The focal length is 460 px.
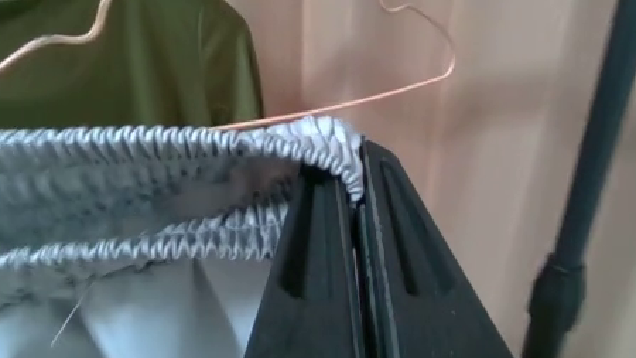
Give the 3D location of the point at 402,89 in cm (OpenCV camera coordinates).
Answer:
(10.5, -11.1, 57.6)

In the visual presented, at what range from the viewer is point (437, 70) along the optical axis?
0.563m

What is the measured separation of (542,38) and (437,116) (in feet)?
0.481

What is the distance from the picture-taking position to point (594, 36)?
492mm

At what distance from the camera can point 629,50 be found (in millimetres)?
236

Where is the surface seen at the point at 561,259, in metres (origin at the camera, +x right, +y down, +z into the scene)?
(0.157, 0.052, 0.295)

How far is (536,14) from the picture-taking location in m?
0.504

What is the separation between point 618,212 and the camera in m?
0.581

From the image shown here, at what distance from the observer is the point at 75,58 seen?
46.1cm

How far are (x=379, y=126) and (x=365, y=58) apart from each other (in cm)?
9.2

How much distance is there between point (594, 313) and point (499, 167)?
26.7 cm

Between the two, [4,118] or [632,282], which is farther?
[632,282]

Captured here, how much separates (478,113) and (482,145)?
0.042 metres

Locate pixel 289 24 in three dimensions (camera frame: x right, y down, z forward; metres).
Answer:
(-0.037, -0.196, 0.583)

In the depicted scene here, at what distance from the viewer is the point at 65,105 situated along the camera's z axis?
1.559ft

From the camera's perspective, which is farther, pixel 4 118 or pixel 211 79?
pixel 211 79

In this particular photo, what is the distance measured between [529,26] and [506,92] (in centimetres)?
7.9

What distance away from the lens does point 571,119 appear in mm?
539

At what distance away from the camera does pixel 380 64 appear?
58.0cm

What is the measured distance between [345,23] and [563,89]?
0.268m
